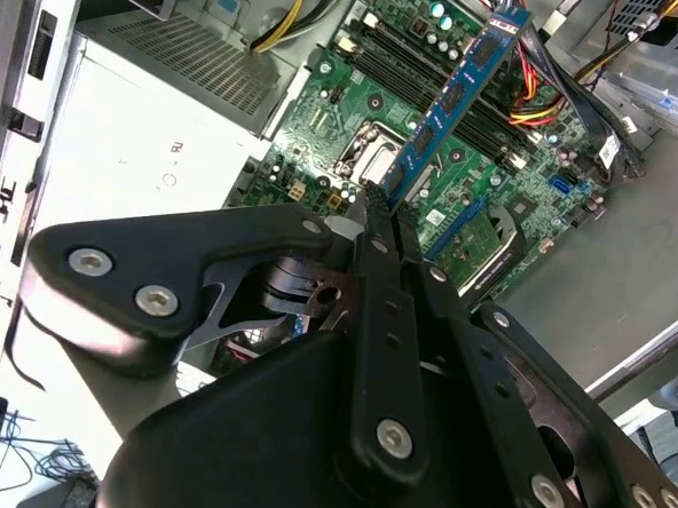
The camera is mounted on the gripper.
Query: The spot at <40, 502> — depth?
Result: Approx. 199.4 centimeters.
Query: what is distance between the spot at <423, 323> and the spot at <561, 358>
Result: Approx. 26.4 centimeters.
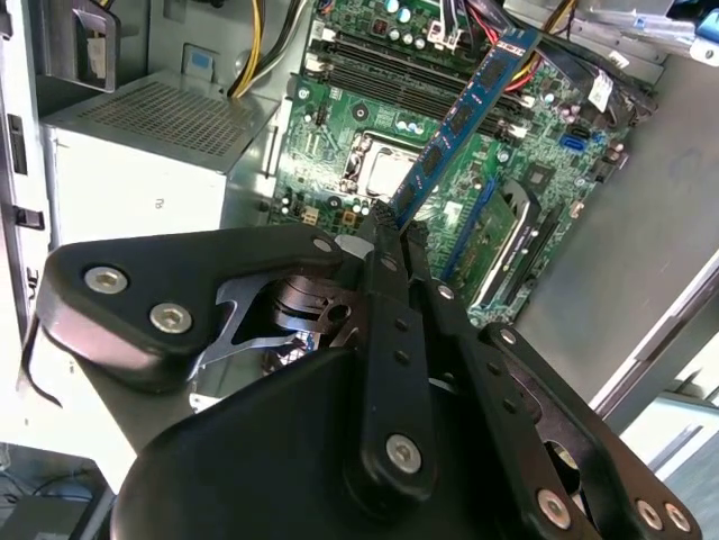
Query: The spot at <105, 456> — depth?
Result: Approx. 6.8 centimeters.
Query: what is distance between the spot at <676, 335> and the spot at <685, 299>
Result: Approx. 1.9 centimeters.
